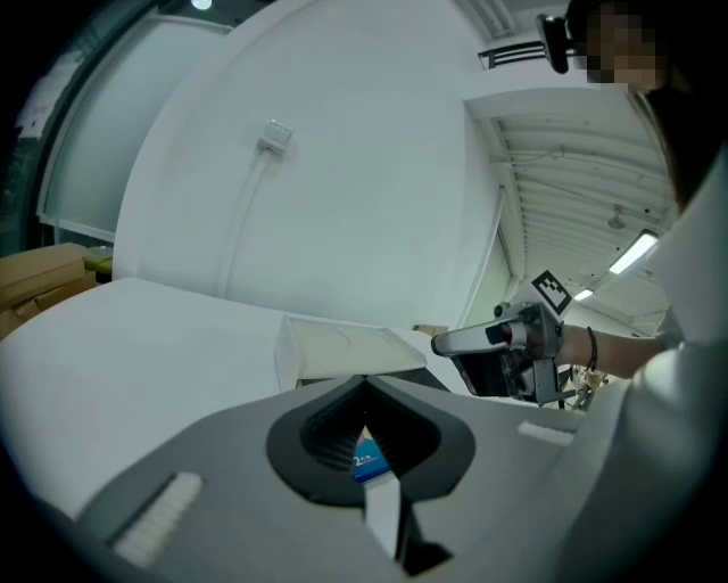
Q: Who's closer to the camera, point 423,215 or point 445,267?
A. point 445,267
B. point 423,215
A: B. point 423,215
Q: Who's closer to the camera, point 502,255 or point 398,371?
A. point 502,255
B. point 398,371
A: B. point 398,371
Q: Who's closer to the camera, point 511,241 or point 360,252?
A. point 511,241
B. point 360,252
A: B. point 360,252
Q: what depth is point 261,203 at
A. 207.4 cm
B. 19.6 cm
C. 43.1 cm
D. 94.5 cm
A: C. 43.1 cm
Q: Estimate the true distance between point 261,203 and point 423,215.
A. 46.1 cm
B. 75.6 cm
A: B. 75.6 cm
